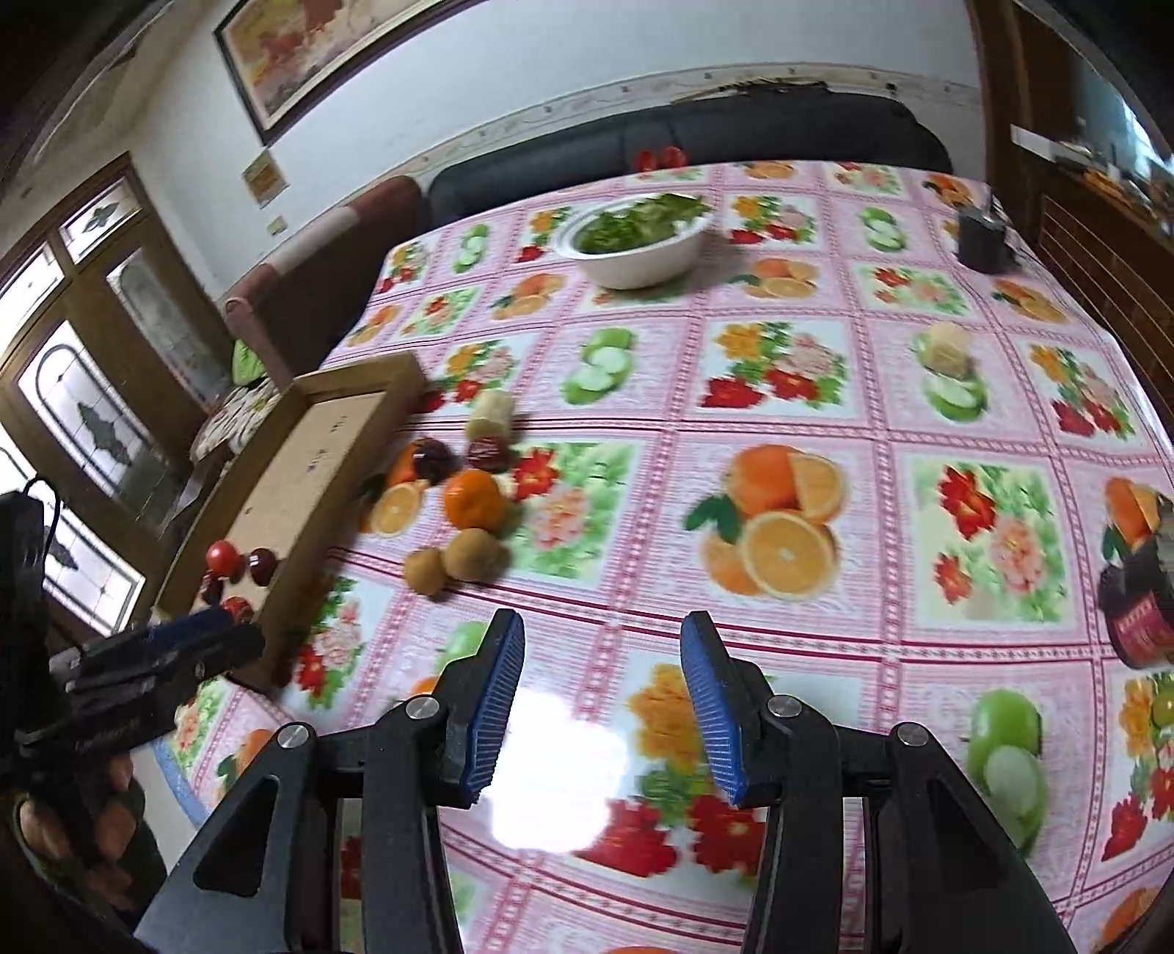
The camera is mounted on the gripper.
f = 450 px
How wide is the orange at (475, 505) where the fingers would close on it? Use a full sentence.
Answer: The orange at (475, 505) is roughly 3.5 cm across.
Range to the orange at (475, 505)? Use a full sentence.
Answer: From the lens, the orange at (475, 505) is about 23.4 cm away.
